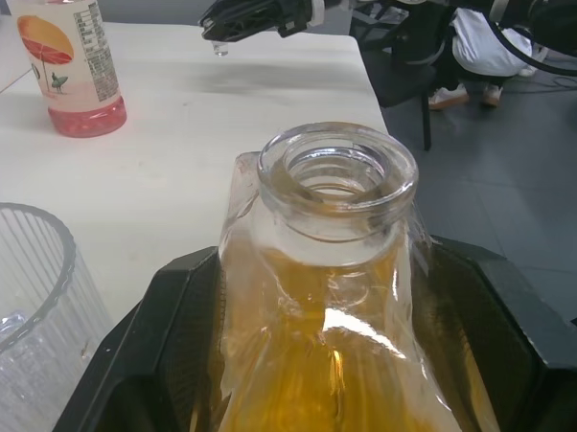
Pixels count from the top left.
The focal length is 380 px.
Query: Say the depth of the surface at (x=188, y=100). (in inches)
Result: 15.3
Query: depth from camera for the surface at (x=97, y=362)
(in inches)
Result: 2.4
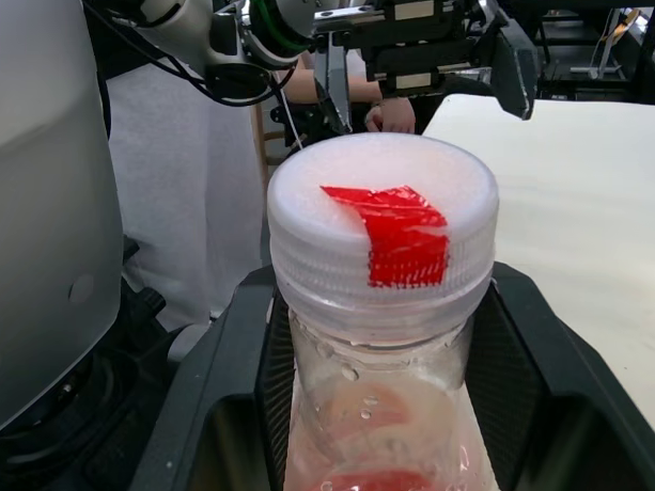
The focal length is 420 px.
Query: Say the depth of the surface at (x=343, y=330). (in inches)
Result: 2.5
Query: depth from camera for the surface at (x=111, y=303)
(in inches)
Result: 12.5
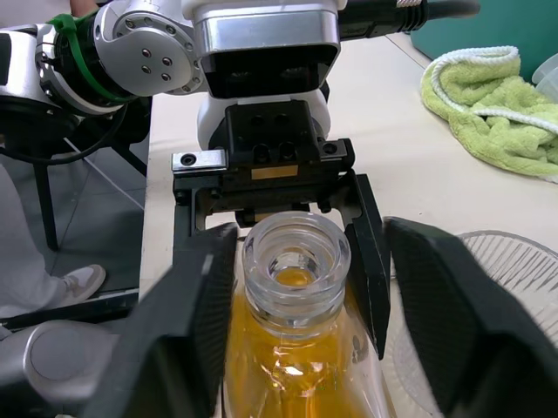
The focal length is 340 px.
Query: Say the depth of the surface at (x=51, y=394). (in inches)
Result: 12.7
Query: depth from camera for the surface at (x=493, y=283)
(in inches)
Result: 2.5
